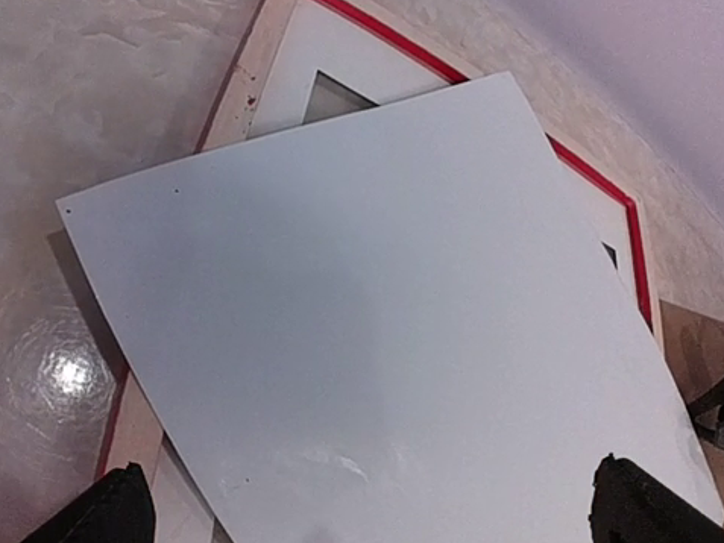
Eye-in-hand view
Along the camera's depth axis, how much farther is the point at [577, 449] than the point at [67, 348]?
4.0 in.
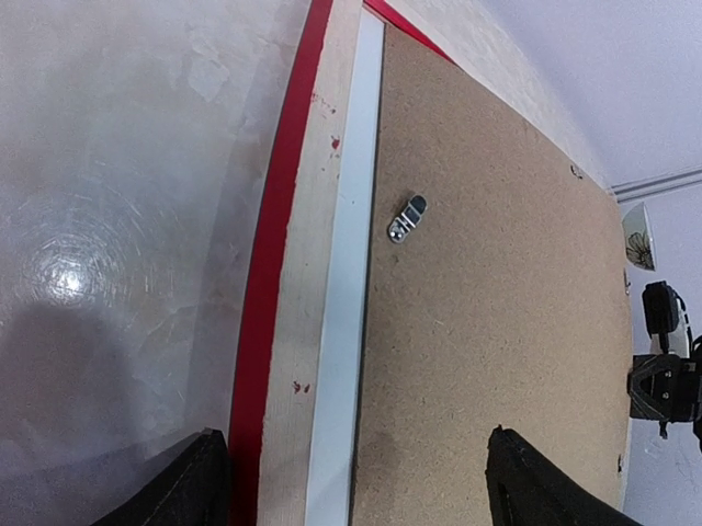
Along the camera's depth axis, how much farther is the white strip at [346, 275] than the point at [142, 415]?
1.7 in.
